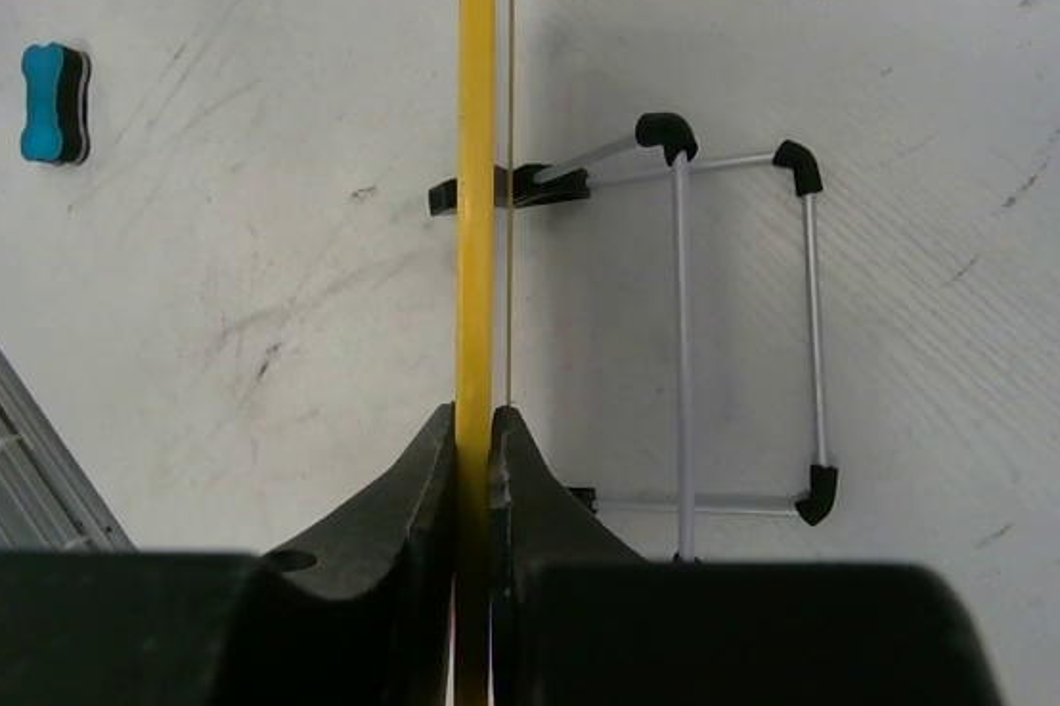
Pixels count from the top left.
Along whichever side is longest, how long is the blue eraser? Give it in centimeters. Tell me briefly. 7.2 centimetres or so.
